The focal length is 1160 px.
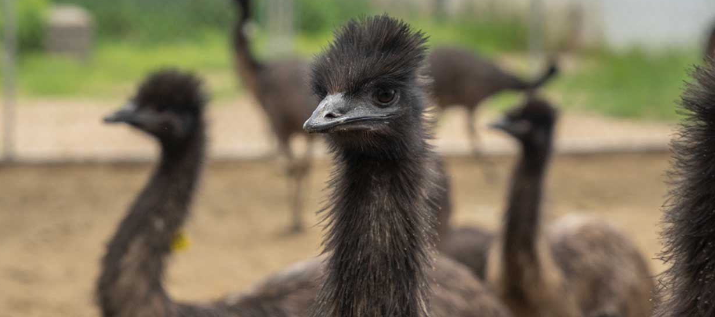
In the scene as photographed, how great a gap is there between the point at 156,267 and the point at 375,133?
189 centimetres

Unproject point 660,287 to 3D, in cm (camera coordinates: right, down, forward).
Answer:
(69, 30, 270)

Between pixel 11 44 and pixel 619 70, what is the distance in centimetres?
784

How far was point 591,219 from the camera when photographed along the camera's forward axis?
662 cm

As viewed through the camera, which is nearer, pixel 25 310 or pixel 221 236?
pixel 25 310

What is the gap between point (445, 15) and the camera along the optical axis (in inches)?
641

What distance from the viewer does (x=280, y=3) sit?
12.4m

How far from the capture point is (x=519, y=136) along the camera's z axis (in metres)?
5.85

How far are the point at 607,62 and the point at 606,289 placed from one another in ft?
32.1

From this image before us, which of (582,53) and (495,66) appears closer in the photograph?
(495,66)

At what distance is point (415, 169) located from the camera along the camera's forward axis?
2.69 m

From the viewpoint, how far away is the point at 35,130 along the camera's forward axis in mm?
12193

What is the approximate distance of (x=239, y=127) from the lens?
42.0ft

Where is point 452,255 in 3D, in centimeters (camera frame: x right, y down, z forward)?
(51, 53, 632)

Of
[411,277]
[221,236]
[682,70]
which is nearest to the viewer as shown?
[411,277]

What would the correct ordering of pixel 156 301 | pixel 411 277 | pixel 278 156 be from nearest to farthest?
1. pixel 411 277
2. pixel 156 301
3. pixel 278 156

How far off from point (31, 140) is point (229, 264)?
4.57 meters

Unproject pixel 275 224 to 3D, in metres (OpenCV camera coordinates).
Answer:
(-0.65, 0.53, 9.28)

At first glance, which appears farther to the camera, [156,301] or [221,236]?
[221,236]

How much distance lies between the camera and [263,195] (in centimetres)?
1018

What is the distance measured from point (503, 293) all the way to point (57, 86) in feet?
33.3

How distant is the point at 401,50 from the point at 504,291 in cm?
296

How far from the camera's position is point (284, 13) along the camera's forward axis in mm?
12442
